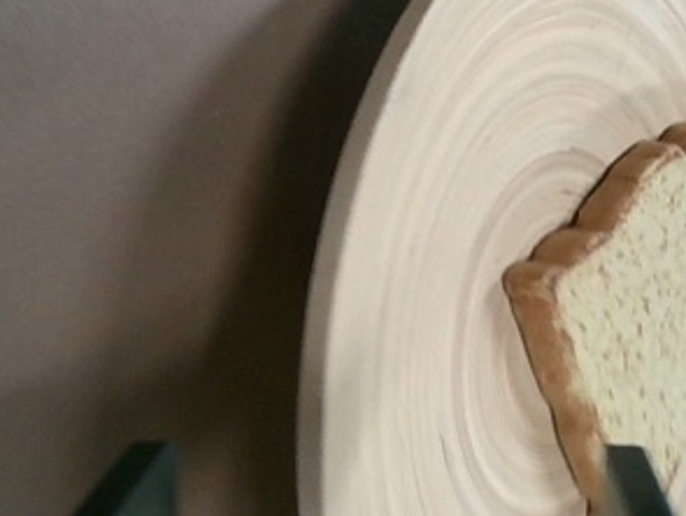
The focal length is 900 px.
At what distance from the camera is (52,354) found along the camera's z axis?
0.199 m

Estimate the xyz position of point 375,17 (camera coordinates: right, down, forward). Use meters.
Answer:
(0.010, -0.072, 0.264)

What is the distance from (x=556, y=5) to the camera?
0.912 feet

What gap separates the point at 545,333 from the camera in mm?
297

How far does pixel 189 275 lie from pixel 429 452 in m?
0.092

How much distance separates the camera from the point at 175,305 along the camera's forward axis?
0.720 ft

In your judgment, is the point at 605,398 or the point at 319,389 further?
the point at 605,398

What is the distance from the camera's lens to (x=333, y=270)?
0.199 meters

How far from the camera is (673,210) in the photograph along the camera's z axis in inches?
13.05

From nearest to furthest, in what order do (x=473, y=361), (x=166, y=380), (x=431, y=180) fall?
1. (x=166, y=380)
2. (x=431, y=180)
3. (x=473, y=361)

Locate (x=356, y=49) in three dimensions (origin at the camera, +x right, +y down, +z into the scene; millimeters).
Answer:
(4, -61, 259)

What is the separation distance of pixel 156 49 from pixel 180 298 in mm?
58

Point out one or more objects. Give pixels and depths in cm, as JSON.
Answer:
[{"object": "toast", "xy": [656, 303], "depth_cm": 32.9}, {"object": "plate", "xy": [440, 210], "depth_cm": 25.7}]

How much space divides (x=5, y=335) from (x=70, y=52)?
0.060m

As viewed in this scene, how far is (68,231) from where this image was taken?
7.83 inches

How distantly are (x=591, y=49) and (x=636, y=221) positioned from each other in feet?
0.211

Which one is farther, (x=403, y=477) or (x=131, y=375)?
(x=403, y=477)

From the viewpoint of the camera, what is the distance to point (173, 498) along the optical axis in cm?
17.1
